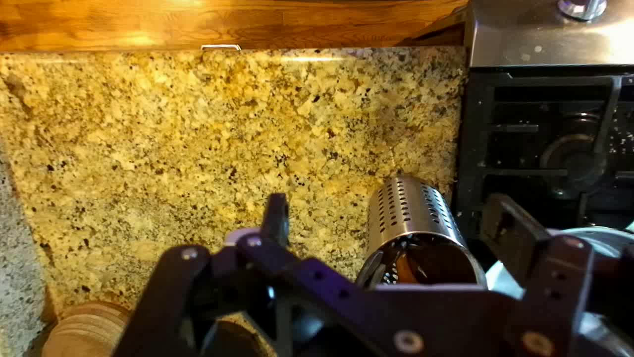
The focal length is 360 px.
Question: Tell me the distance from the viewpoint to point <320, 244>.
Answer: It's 606 mm away.

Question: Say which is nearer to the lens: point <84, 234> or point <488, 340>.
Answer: It's point <488, 340>.

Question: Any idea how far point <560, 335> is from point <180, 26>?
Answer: It's about 1813 mm.

